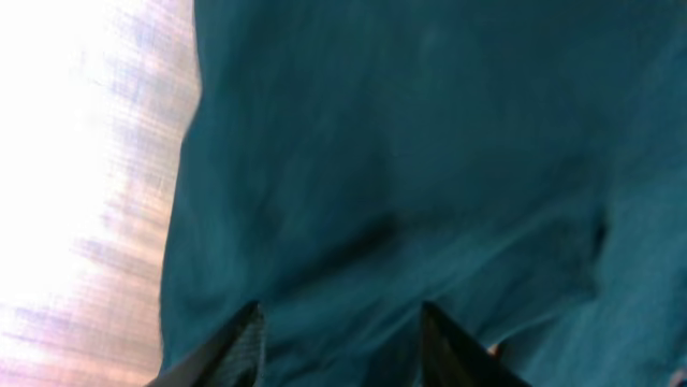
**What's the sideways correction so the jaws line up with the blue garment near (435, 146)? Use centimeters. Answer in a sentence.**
The lateral offset of the blue garment near (435, 146) from the gripper fingertips is 5.0 centimeters to the right.

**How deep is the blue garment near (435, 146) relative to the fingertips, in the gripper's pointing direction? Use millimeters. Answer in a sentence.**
In the pointing direction, the distance still to close between the jaws and the blue garment near (435, 146) is 113 millimeters.

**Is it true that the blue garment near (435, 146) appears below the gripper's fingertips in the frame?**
No.

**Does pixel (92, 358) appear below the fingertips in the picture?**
Yes.

